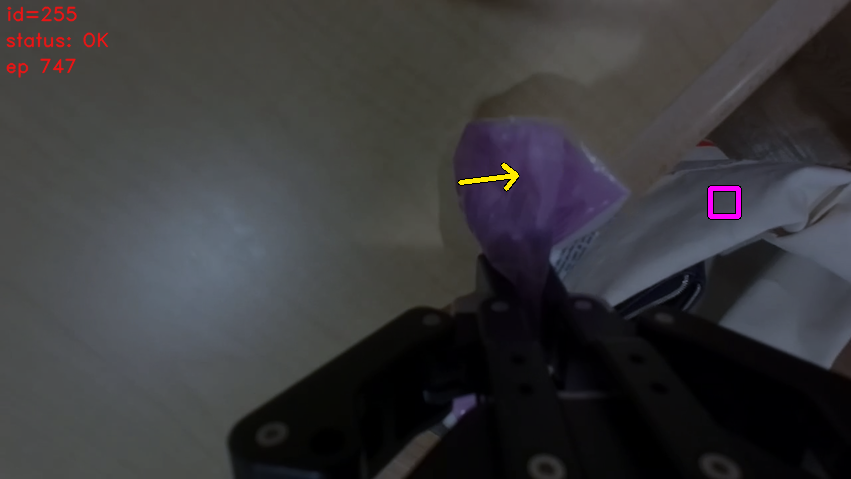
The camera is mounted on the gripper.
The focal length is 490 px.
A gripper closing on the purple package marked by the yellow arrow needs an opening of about 1.8in.
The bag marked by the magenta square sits 11.2in from the camera.
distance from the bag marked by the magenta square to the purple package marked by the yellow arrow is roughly 8.0in
